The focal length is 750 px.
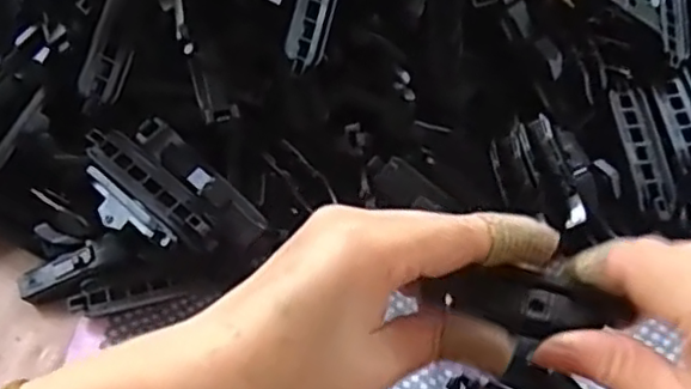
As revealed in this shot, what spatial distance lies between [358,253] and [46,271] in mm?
170

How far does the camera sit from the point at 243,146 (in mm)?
352

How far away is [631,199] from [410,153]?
101 millimetres

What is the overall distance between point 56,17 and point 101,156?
0.213 feet

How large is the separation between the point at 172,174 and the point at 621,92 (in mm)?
212

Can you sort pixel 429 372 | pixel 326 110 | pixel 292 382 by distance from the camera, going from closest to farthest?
pixel 292 382 < pixel 429 372 < pixel 326 110

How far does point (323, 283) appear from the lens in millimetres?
235

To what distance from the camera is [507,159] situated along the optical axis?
341mm

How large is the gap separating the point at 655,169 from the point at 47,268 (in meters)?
0.278

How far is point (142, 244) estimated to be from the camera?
33.9 centimetres

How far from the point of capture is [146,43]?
35.0 cm

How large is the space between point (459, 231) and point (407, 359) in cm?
4.7

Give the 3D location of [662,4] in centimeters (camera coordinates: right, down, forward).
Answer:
(15.4, -9.2, 36.9)

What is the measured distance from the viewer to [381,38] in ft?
1.136

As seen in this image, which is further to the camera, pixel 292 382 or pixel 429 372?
pixel 429 372

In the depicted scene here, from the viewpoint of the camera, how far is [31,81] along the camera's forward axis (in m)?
0.348

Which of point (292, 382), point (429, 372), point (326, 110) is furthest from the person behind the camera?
point (326, 110)

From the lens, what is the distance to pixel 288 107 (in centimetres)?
35.4

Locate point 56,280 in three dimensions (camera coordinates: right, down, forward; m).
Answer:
(-0.128, 0.038, 0.333)

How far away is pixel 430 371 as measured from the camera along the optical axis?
31.5 cm

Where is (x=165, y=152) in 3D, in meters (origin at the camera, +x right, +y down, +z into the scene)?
(-0.080, -0.018, 0.336)
